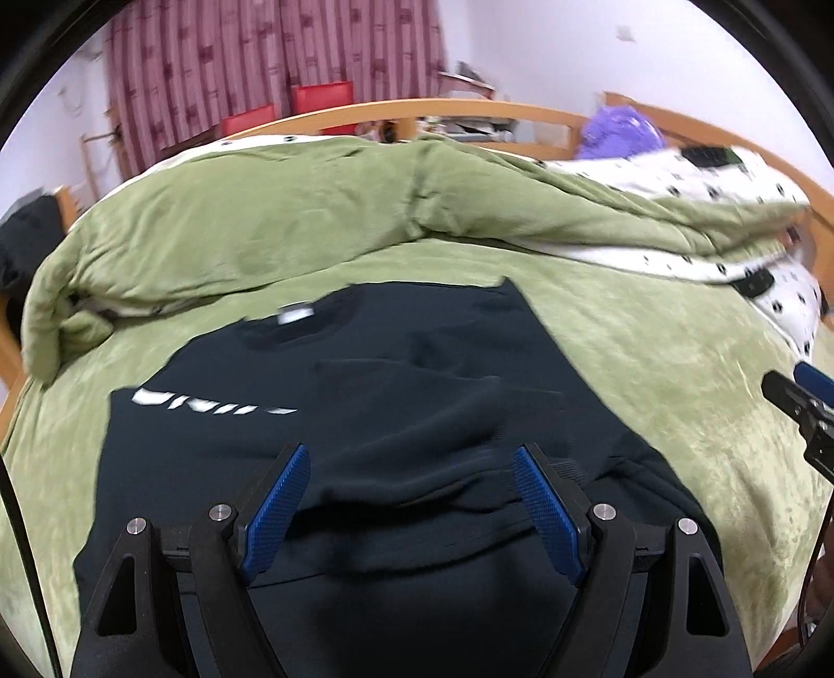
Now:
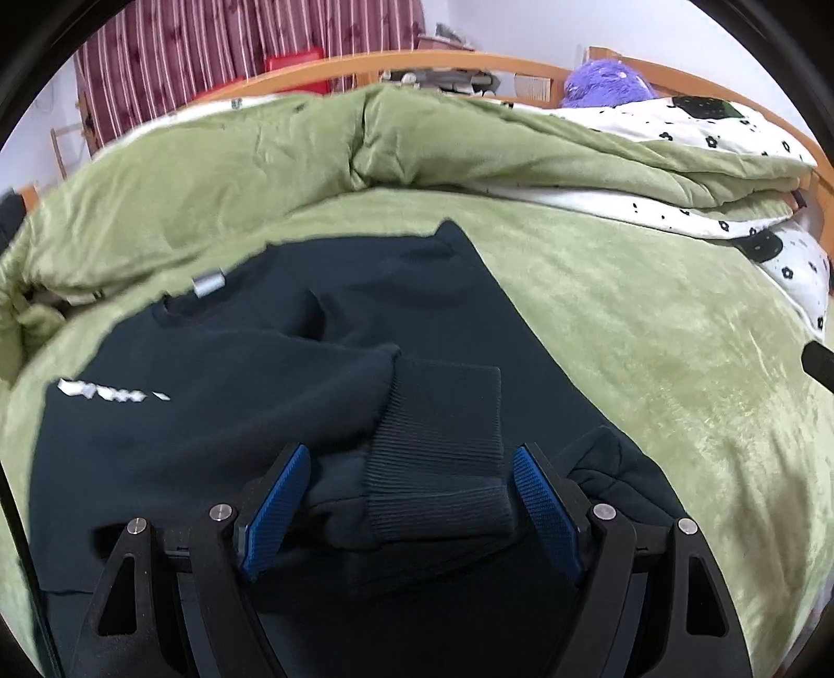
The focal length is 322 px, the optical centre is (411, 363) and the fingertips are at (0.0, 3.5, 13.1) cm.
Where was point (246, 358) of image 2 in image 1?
[393, 381]
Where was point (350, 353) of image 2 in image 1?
[465, 381]
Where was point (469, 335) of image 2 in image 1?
[534, 370]
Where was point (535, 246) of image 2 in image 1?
[569, 299]
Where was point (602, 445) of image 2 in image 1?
[628, 442]
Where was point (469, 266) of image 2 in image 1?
[526, 317]
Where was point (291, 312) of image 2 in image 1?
[403, 348]
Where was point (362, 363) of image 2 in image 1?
[485, 388]
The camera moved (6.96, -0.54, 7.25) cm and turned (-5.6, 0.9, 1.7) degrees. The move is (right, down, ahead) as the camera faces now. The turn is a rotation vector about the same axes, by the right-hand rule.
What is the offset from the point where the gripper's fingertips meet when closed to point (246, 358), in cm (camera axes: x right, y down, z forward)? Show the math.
Same point in image 1: (393, 381)
Lens distortion: too large to triangulate
Depth: about 15.4 cm
Right of the camera: about -8.8 cm
Down from the camera: about -0.3 cm
From the fingertips = (right, down, depth) - fingertips = (-8.8, -0.3, 15.4) - (0.0, 3.5, 13.1) = (-8.8, -3.8, 2.3) cm
Is that point where the fingertips would close? no
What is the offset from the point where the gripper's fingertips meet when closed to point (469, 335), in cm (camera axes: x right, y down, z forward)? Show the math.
Same point in image 1: (534, 370)
Lens distortion: too large to triangulate
Depth: about 21.0 cm
Right of the camera = (x - centre x) * depth / focal length = (469 - 411) * 21.0 / 322 = 3.8 cm
Down from the camera = (y - centre y) * depth / focal length = (335 - 363) * 21.0 / 322 = -1.8 cm
From the fingertips = (right, down, depth) - fingertips = (3.8, -1.8, 21.0) - (0.0, 3.5, 13.1) = (3.8, -5.3, 7.9) cm
Is that point where the fingertips would close? no
